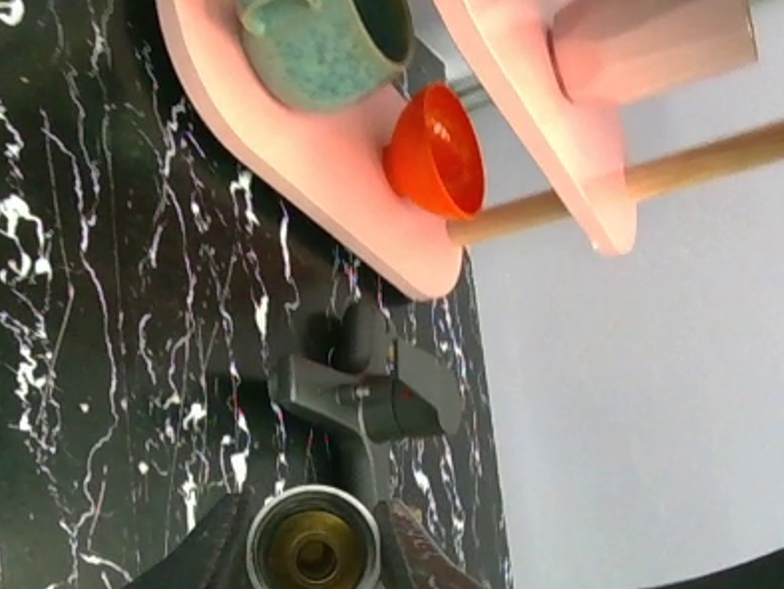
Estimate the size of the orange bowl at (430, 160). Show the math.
Real size ≈ 10.5 cm
Edge pixels: (433, 84), (433, 213)
Size in pixels = 213 − 84 = 129 px
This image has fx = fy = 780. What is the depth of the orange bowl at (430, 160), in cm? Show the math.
Distance from the camera = focal length × real size / size in pixels = 780 × 10.5 / 129 = 63.5 cm
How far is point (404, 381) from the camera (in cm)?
46.2
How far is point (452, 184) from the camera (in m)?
0.657
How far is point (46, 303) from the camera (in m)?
0.387
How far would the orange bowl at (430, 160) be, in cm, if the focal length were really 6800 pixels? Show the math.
Distance from the camera = focal length × real size / size in pixels = 6800 × 10.5 / 129 = 553.5 cm
